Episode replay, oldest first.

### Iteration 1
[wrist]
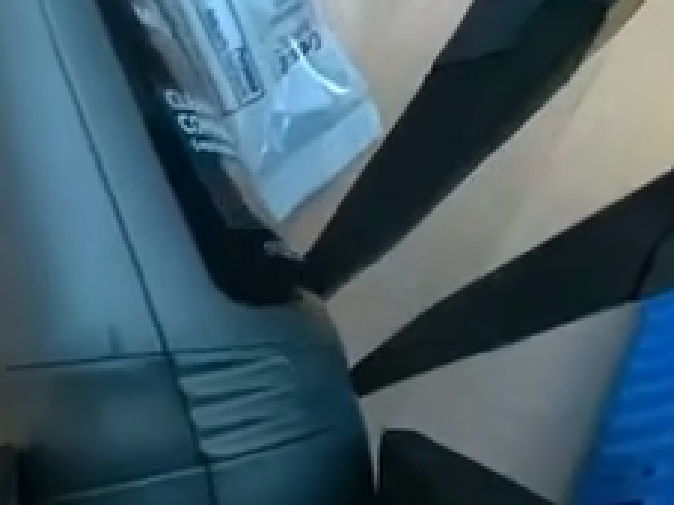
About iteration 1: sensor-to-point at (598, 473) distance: 18.3 centimeters

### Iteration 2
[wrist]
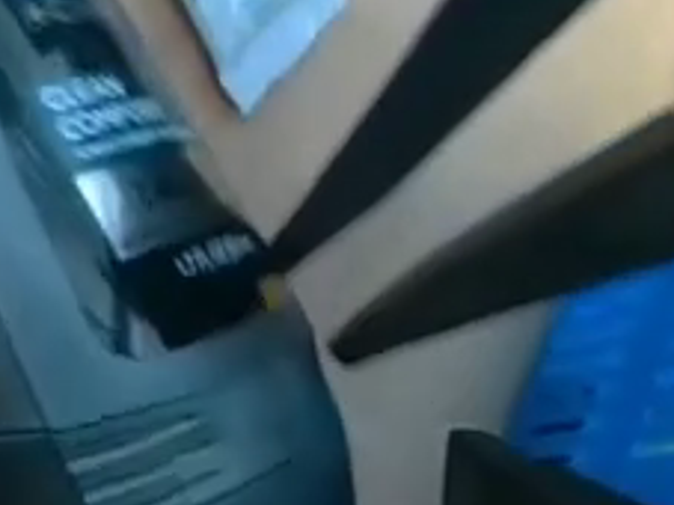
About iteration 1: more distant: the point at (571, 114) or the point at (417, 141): The point at (571, 114)
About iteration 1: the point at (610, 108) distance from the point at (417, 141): 12.1 centimeters
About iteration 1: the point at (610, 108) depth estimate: 23.5 centimeters
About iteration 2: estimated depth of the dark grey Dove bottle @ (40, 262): 8.5 centimeters
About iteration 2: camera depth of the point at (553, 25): 10.7 centimeters
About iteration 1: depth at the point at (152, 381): 9.3 centimeters
